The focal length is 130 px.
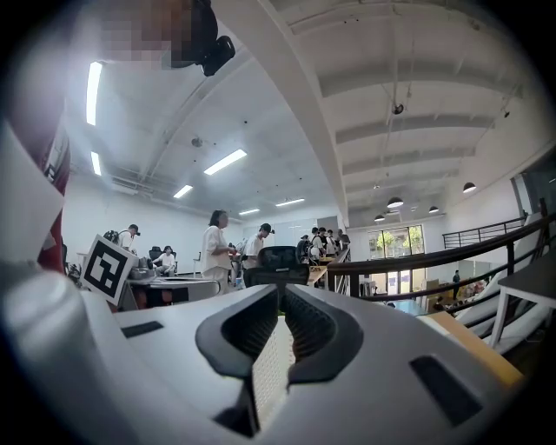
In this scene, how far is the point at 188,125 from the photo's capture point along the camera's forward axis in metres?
2.089

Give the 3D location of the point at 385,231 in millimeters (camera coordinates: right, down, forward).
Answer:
(4619, 460, 5040)

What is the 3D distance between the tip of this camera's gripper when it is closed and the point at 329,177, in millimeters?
2056

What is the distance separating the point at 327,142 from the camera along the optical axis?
1196 mm

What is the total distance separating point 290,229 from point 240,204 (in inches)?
117.21

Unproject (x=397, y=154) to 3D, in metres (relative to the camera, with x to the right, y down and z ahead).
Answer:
(3.643, -2.121, 3.116)

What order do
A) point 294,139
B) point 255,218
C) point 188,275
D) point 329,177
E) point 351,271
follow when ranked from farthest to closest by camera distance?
1. point 255,218
2. point 188,275
3. point 294,139
4. point 329,177
5. point 351,271

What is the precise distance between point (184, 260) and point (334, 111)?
6.799 meters

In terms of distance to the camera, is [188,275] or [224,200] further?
[224,200]

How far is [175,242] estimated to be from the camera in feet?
14.342

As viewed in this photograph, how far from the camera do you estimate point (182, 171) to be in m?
3.647

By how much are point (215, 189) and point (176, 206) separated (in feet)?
5.834

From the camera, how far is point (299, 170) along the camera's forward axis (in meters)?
4.275

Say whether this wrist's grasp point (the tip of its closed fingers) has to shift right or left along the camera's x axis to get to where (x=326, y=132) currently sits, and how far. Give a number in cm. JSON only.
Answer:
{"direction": "right", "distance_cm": 41.8}

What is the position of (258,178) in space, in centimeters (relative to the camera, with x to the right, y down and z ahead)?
(-86.0, -156.2, 465.8)

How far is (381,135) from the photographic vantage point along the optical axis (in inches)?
96.78

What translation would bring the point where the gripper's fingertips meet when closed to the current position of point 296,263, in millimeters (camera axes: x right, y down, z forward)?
(117, 267, 861)

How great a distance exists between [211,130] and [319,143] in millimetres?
2555

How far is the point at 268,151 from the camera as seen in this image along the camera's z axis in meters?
3.302

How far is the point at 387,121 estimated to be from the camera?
7.054 feet

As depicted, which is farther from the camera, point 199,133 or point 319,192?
point 319,192

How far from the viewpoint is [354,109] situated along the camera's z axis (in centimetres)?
204.1

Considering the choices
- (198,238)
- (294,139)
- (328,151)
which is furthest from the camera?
(198,238)

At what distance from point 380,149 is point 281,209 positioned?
14.887 feet

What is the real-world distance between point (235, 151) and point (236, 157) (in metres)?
0.169

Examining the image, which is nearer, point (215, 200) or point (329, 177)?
point (329, 177)

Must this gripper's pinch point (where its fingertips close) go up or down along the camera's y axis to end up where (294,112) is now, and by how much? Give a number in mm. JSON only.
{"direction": "up", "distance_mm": 902}
